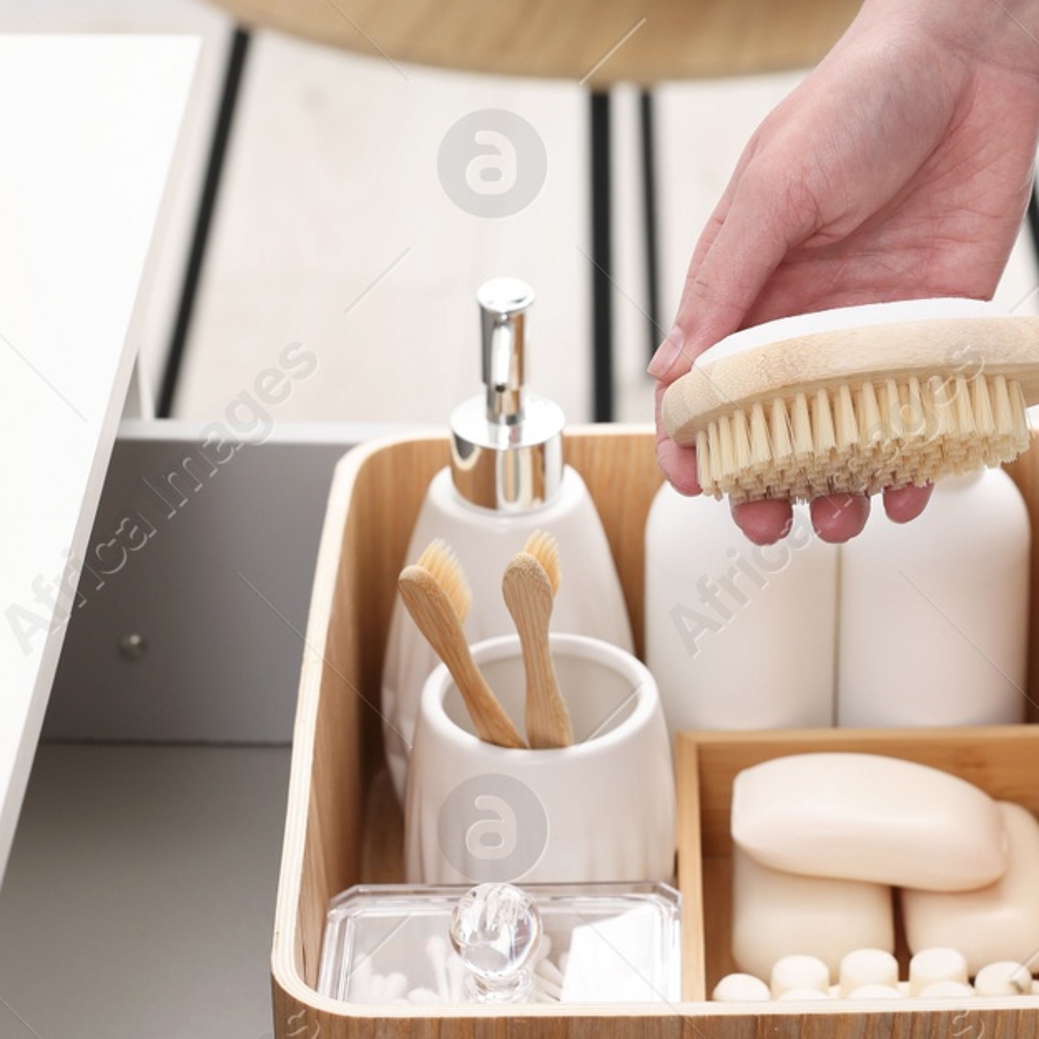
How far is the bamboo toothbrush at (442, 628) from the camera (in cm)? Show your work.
Opposite edges: (426, 550), (519, 748)
Physical size across the view ≈ 5.8 cm
Size in the image = √((519 − 426)² + (748 − 550)²) = 219 px
Focal length ≈ 2270 px
Depth = focal length × physical size ÷ size in the image = 2270 × 5.8 ÷ 219 = 60.1 cm
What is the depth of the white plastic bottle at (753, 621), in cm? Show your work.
Opposite edges: (709, 495), (709, 729)
Physical size across the view ≈ 7.0 cm
Size in the image = 729 − 495 = 234 px
Depth = focal length × physical size ÷ size in the image = 2270 × 7.0 ÷ 234 = 67.9 cm
